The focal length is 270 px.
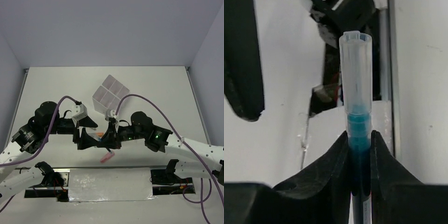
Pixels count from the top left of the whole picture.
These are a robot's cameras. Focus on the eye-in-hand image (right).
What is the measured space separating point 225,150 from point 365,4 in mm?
365

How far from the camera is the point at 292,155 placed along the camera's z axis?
0.457 metres

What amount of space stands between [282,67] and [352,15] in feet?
0.798

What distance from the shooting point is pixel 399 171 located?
0.088 meters

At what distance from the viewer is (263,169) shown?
469mm

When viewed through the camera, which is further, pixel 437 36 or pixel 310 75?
pixel 310 75

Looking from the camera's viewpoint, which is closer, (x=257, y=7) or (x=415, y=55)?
(x=415, y=55)

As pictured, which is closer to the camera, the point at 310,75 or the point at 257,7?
the point at 310,75

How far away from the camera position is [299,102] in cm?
50.2

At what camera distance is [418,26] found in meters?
0.456

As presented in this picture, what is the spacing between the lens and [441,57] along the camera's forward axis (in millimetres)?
409

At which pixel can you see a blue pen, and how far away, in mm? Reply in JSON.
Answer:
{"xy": [355, 71], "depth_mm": 97}

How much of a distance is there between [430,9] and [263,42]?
0.375 m

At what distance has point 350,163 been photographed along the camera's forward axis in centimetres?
11.9

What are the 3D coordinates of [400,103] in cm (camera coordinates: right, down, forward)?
(10.0, -1.4, 40.7)

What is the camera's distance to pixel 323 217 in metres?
0.067

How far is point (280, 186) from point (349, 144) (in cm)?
4.4

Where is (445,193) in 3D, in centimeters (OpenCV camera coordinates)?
(1.4, 1.0, 3.2)
